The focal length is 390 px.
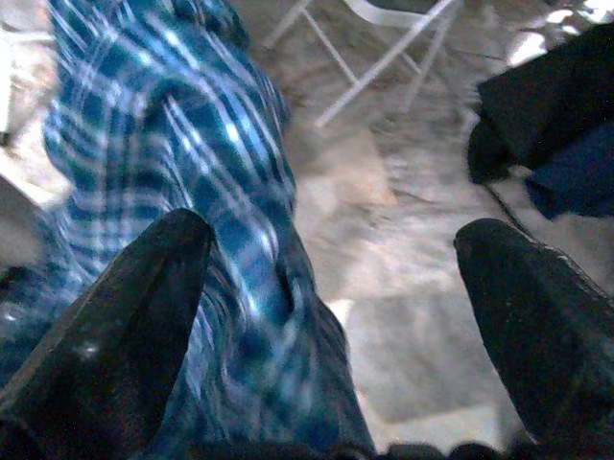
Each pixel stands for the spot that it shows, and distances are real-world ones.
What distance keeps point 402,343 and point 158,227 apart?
2.993 feet

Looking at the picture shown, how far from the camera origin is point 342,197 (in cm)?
107.6

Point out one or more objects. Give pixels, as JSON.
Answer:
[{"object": "plaid cloth", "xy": [192, 192]}]

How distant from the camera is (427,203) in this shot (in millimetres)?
1169

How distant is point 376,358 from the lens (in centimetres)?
87.9

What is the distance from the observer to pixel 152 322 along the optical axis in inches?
2.63

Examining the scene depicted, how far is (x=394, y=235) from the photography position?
106.8cm

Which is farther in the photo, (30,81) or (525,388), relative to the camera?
(30,81)

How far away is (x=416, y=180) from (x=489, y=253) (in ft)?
3.827

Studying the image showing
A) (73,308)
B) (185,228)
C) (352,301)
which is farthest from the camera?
(352,301)

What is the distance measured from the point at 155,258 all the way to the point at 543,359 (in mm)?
71

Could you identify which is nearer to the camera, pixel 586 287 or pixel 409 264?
pixel 586 287

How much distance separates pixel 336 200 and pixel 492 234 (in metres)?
0.978

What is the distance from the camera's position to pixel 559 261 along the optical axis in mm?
73

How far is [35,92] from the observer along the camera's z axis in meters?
0.978

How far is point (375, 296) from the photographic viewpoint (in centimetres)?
95.4

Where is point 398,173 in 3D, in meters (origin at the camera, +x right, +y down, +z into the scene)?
(0.281, -0.159, 1.195)

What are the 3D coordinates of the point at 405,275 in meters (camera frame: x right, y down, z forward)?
(0.255, 0.130, 1.011)
